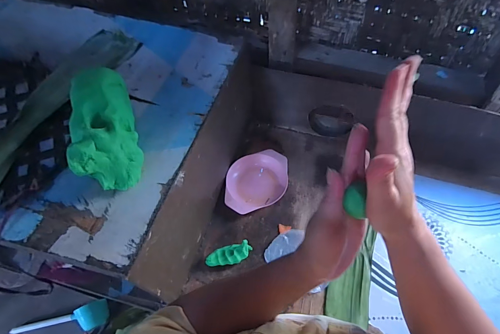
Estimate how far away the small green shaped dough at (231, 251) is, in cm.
62.6
